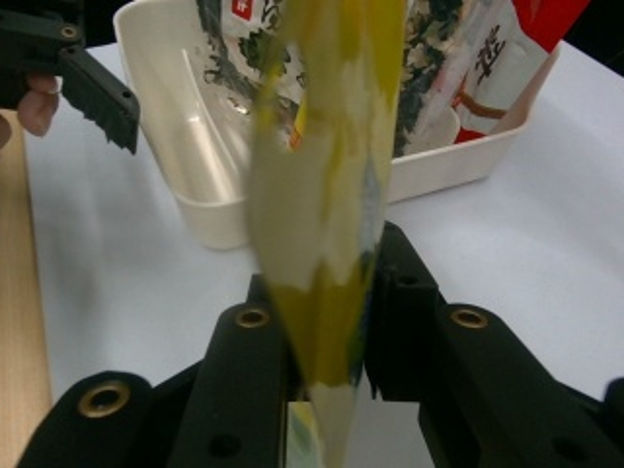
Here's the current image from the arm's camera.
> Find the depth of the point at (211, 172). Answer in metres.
0.284 metres
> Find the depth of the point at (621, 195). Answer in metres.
0.300 metres
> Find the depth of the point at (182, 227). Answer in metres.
0.261 metres
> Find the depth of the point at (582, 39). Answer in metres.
1.257 metres
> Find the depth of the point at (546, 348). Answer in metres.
0.227 metres
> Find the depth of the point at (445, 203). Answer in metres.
0.284 metres
